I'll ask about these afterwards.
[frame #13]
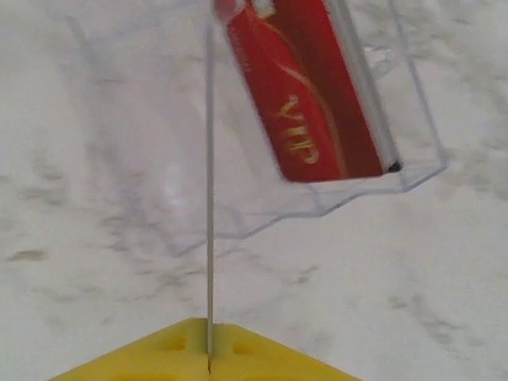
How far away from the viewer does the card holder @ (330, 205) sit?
29.4 cm
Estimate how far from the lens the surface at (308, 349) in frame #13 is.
28.9 cm
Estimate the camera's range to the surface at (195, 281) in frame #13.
25.1 cm
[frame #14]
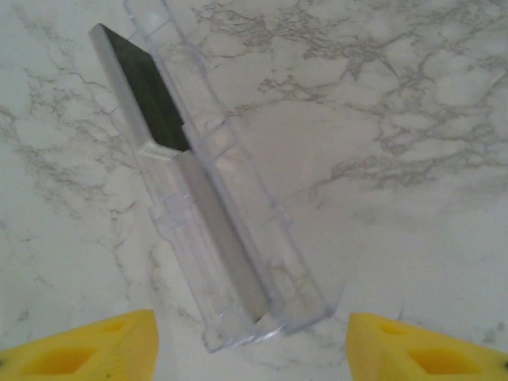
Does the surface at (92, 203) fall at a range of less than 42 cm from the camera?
yes
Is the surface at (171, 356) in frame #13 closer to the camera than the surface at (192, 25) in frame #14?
yes
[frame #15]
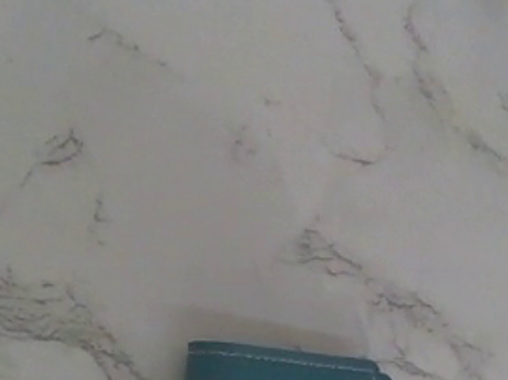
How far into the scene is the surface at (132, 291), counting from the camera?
21.0 cm
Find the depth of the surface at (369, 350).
25.0 cm
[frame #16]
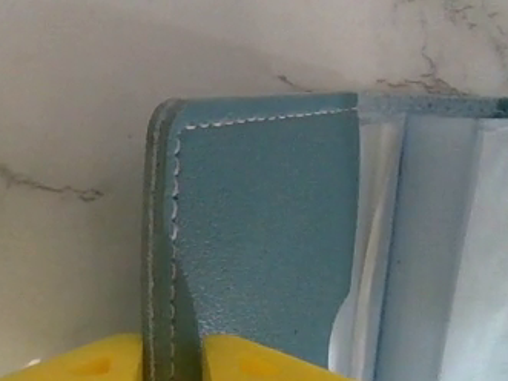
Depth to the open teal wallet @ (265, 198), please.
10.7 cm
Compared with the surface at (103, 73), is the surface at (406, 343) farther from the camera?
yes
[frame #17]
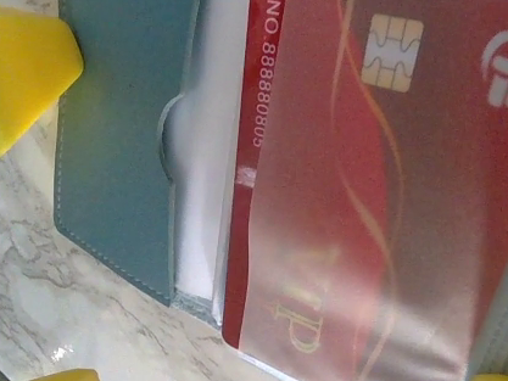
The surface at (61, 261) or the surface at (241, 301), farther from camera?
the surface at (61, 261)
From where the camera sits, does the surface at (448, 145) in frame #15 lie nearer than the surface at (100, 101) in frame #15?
no
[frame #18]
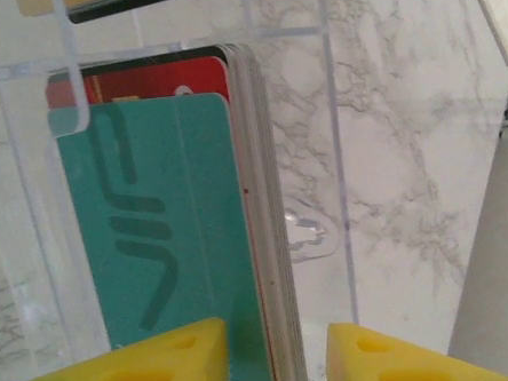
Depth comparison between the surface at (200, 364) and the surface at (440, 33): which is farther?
the surface at (440, 33)
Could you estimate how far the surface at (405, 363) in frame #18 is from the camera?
7.2 cm
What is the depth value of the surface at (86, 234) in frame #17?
16.0 cm
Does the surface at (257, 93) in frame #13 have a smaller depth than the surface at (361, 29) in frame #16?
no
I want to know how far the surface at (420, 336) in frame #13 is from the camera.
33.5 cm
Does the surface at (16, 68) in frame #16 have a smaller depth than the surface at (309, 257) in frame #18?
yes
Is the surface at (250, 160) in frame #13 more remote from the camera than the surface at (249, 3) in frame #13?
yes
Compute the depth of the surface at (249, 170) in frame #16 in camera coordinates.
10.3 cm
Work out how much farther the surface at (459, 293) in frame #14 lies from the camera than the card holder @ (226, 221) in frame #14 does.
4.3 cm
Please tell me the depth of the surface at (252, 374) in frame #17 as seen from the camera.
13.6 cm
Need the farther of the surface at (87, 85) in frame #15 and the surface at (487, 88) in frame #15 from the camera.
the surface at (487, 88) in frame #15
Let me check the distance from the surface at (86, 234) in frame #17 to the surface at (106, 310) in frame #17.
3.4 cm
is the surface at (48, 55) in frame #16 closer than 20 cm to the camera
yes
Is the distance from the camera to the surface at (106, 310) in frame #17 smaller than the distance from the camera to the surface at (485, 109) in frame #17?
no
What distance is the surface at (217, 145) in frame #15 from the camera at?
23.6 cm
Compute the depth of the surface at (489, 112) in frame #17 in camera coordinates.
7.0 cm
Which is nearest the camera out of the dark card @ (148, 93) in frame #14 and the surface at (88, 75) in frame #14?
the dark card @ (148, 93) in frame #14
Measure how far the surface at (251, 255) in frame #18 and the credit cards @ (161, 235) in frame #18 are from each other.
2.0 cm
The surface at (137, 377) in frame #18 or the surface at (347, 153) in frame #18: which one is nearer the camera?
the surface at (137, 377) in frame #18
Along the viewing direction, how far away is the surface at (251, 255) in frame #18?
8.1 cm
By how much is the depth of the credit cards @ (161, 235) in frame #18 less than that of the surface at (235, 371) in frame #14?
15.1 cm
